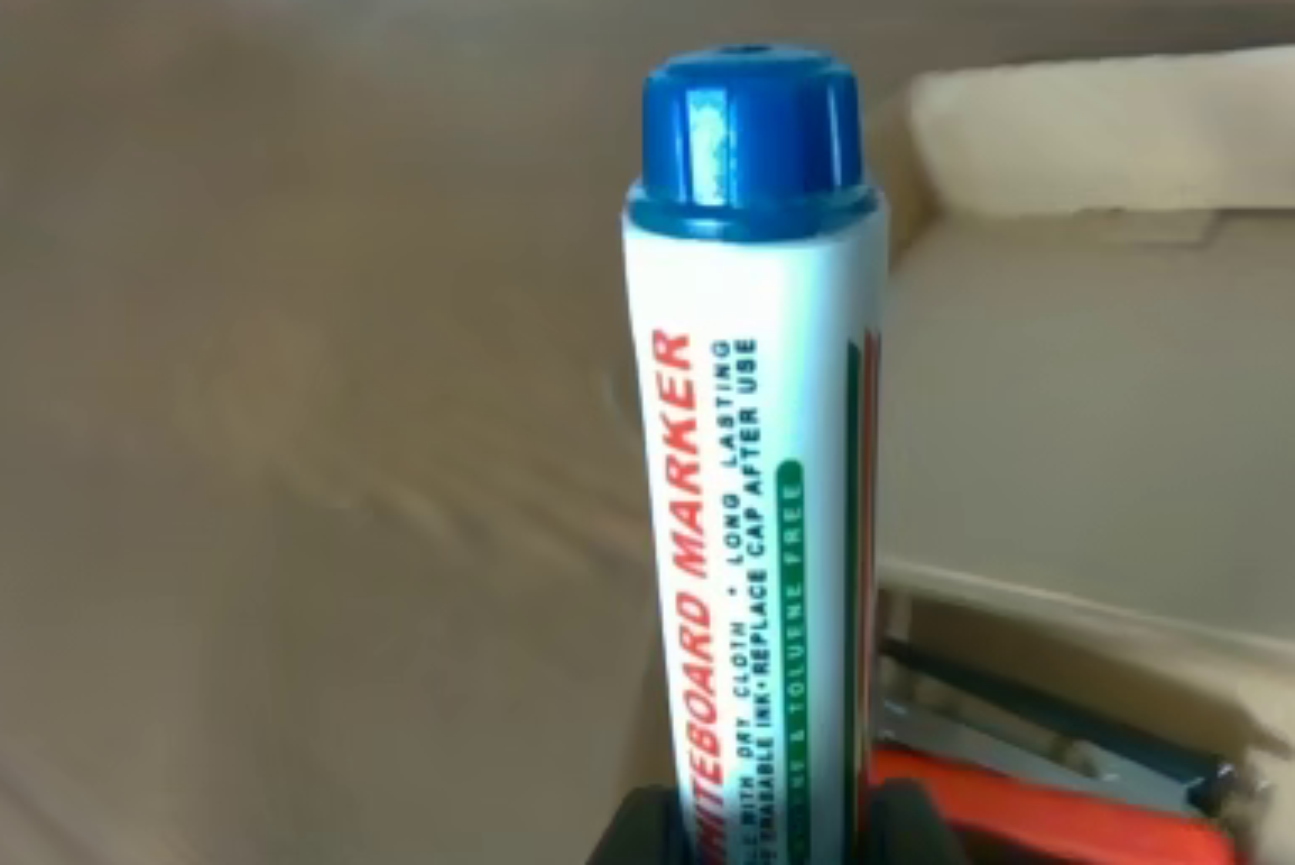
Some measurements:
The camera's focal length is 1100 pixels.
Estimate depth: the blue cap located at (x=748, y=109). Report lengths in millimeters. 58
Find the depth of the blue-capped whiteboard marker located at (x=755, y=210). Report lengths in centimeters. 6.0
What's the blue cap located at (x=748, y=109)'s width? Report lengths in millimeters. 12
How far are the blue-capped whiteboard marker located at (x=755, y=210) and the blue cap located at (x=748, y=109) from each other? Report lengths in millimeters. 5
